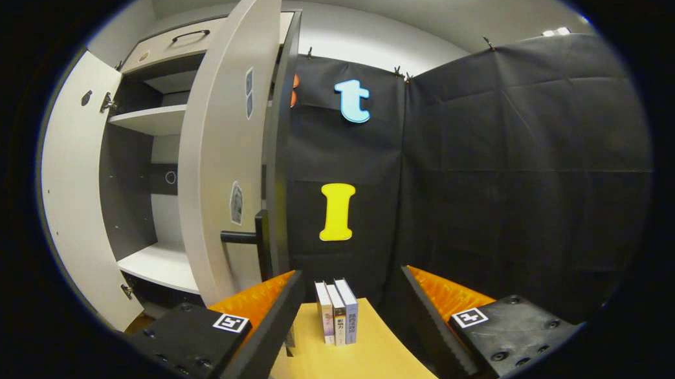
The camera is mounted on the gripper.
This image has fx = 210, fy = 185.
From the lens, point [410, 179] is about 97.1 cm away.
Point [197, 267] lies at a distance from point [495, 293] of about 84.4 cm.
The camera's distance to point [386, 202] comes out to 103.2 cm.
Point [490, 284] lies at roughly 52.0 cm from the camera.
